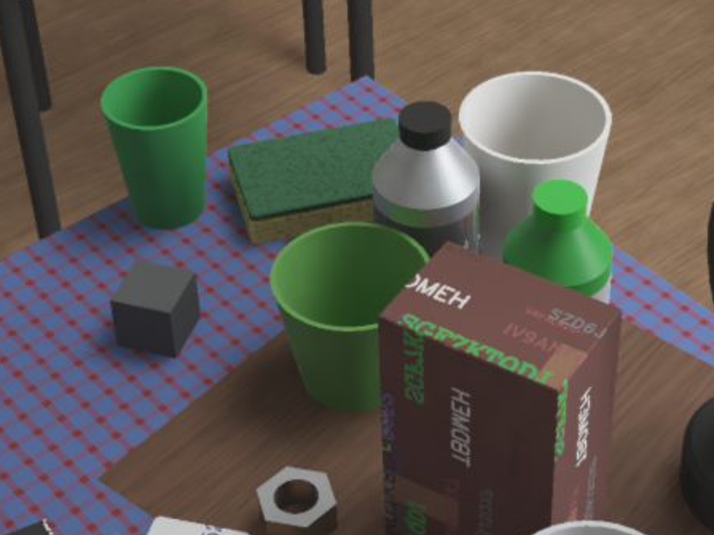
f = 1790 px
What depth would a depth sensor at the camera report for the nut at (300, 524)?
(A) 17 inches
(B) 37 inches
(B) 37 inches
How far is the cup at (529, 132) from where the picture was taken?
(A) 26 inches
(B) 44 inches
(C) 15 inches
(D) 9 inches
(B) 44 inches
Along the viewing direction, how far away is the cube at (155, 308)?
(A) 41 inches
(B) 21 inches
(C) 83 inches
(A) 41 inches
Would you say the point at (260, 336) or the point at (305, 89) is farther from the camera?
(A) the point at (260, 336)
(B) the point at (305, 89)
(B) the point at (305, 89)
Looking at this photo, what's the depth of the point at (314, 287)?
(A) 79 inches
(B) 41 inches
(B) 41 inches
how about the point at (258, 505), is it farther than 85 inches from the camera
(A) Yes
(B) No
(B) No
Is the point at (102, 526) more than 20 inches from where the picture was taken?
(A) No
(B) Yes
(B) Yes
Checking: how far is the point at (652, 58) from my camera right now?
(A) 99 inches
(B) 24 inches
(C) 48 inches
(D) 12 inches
(A) 99 inches
